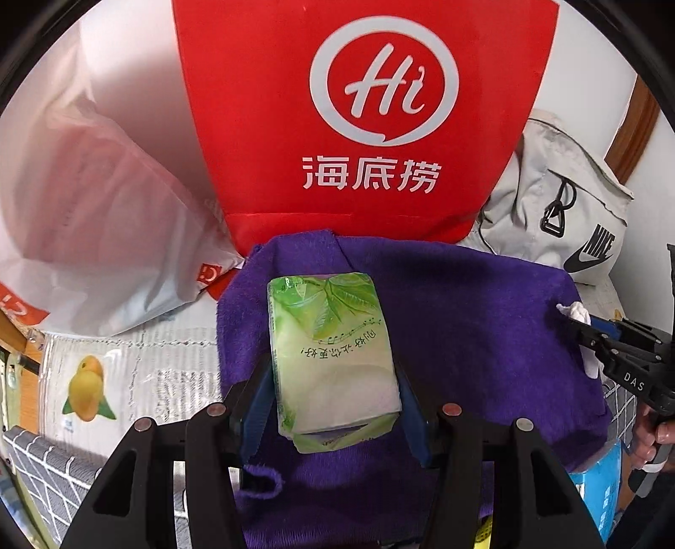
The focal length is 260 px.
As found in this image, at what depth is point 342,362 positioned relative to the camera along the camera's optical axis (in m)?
0.104

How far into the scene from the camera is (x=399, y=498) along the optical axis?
12.8cm

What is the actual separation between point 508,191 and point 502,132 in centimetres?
9.7

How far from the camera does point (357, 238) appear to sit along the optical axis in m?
0.202

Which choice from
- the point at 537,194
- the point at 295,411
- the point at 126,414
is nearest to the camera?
the point at 295,411

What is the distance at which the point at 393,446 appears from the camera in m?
0.151

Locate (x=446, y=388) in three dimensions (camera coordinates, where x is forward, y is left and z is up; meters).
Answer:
(0.176, -0.086, -0.072)

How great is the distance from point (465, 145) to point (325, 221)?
121 millimetres

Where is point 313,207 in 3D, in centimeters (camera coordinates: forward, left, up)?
(18.6, 1.5, 6.4)

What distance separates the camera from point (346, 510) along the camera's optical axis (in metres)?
0.120

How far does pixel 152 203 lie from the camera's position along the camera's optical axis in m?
0.136

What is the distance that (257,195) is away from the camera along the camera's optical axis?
172mm

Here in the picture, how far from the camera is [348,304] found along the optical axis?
0.120 meters

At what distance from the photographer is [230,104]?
0.355ft

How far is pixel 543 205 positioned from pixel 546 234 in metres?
0.030

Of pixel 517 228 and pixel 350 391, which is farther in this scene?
pixel 517 228

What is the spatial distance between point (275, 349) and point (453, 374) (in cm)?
14.6

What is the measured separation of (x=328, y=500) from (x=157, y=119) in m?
0.306

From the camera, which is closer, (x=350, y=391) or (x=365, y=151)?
(x=350, y=391)

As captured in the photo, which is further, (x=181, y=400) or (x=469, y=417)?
(x=181, y=400)

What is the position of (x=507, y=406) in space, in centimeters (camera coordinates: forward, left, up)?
(16.8, -14.8, -9.6)

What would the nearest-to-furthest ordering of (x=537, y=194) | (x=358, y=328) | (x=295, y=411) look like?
(x=295, y=411), (x=358, y=328), (x=537, y=194)

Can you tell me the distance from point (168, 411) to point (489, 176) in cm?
30.9
